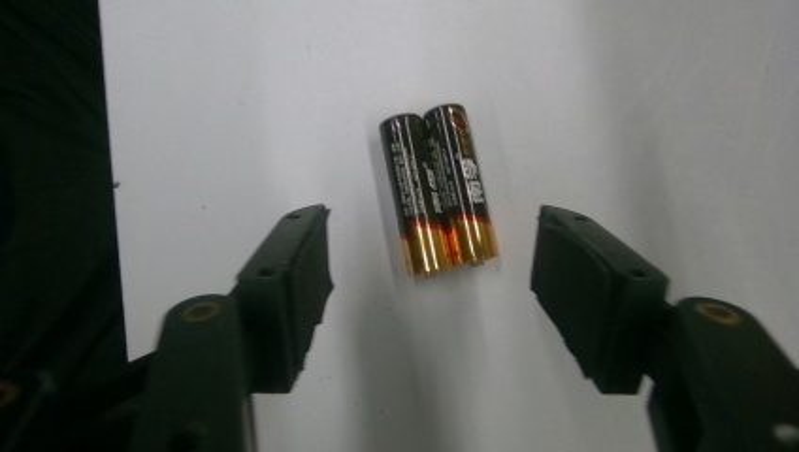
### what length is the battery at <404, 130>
about 4.9 centimetres

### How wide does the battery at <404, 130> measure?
about 1.3 centimetres

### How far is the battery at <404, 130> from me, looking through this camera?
about 12.5 centimetres

